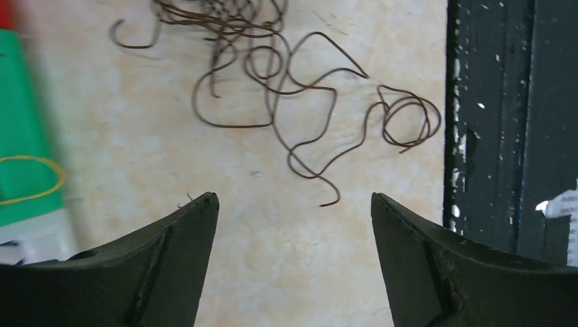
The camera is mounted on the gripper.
**What's the z-distance of pixel (437,291) from the camera? Roughly is fine.**
8 centimetres

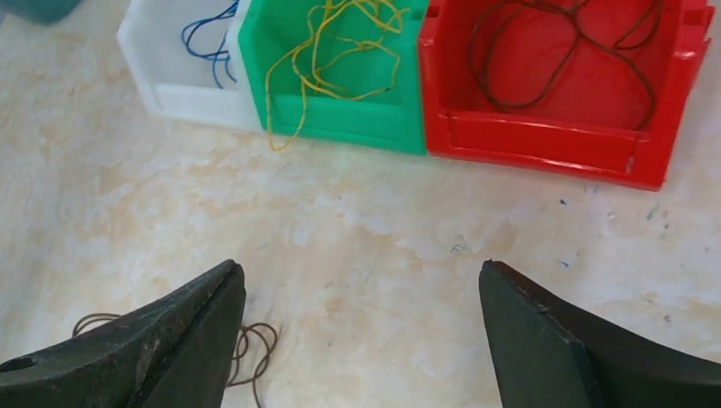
**What's the z-distance of pixel (505,78) from the camera? Roughly is fine.**
30 centimetres

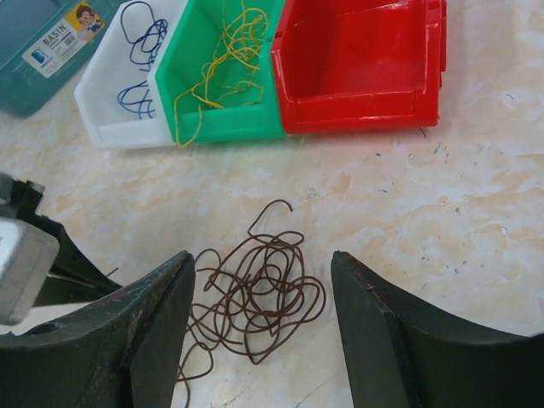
**What's the z-distance of pixel (73,388) from the camera? Roughly is fine.**
6 centimetres

